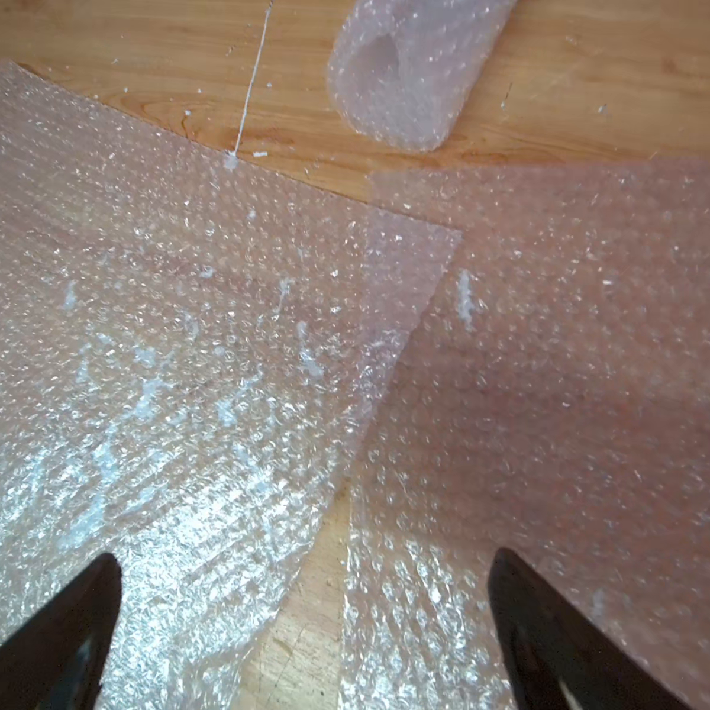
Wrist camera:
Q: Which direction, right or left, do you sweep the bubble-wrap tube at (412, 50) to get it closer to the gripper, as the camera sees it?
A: left
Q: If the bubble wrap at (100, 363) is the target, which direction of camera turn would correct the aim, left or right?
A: left
